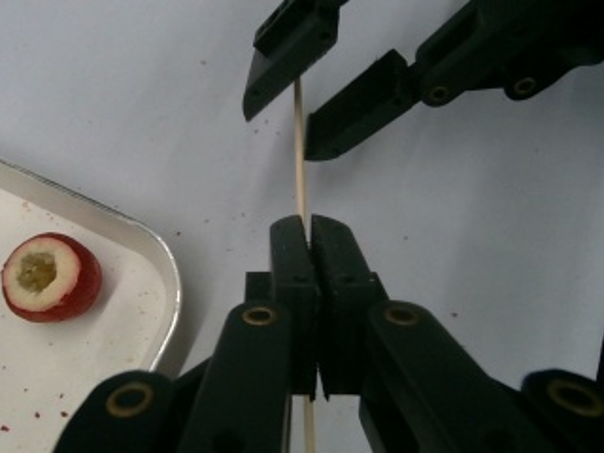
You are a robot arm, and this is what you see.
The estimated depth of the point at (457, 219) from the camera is 16.8 centimeters.
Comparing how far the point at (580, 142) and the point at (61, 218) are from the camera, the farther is the point at (580, 142).
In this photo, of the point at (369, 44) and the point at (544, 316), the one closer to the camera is the point at (544, 316).
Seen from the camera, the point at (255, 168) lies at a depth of 16.9 centimeters.
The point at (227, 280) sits 15.3 centimeters from the camera.
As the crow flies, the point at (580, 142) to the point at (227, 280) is 15.8 centimeters.
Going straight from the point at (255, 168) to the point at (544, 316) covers 12.2 centimeters.
